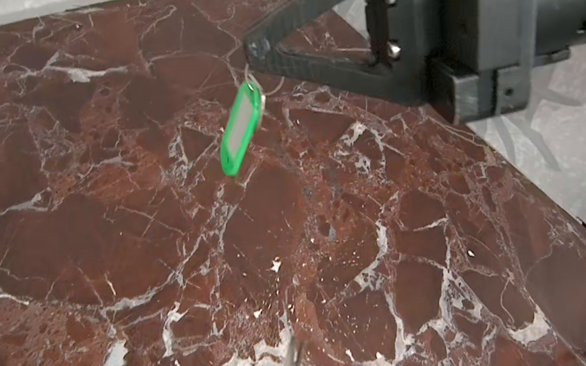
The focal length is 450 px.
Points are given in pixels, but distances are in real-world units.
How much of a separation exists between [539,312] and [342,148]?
0.281 meters

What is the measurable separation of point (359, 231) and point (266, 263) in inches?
4.62

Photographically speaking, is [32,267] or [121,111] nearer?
[32,267]

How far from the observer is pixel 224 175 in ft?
1.584

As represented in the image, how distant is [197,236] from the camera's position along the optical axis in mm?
432

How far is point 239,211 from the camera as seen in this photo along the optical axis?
464mm

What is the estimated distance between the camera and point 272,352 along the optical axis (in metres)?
0.394

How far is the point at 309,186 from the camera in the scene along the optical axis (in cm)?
51.4

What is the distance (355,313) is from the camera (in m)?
0.442

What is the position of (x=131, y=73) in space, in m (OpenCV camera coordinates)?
(-0.189, -0.121, 0.524)

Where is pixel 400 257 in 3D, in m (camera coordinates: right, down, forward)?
(0.116, 0.074, 0.500)

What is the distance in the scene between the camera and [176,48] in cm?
57.4

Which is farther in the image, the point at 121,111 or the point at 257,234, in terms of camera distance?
the point at 121,111

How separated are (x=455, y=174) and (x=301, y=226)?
0.830 ft

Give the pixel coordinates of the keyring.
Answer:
[242,128]

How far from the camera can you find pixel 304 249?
464mm

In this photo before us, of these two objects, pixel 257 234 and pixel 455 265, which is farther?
pixel 455 265

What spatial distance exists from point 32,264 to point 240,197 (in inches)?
7.72
